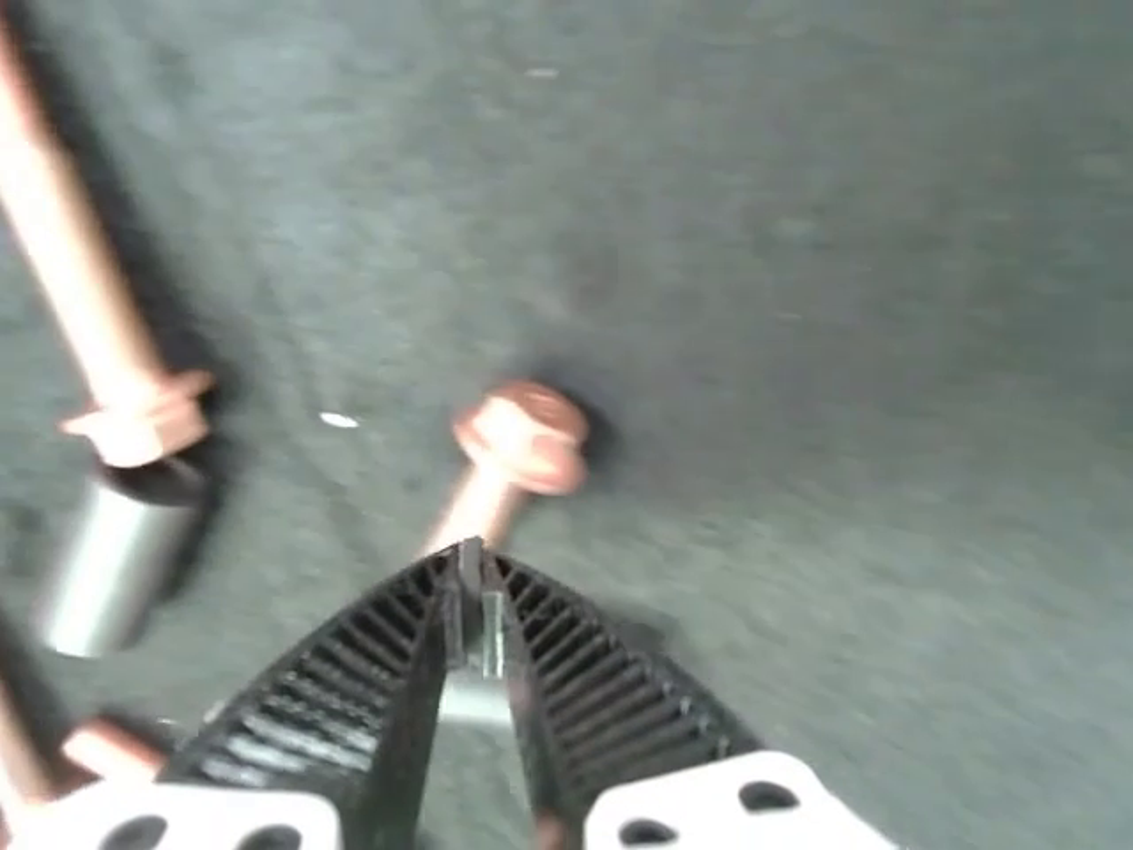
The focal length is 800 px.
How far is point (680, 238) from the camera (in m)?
0.126
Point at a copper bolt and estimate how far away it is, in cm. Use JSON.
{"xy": [521, 441], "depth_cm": 13.2}
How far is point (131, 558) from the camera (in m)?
0.151
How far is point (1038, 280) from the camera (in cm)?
12.7
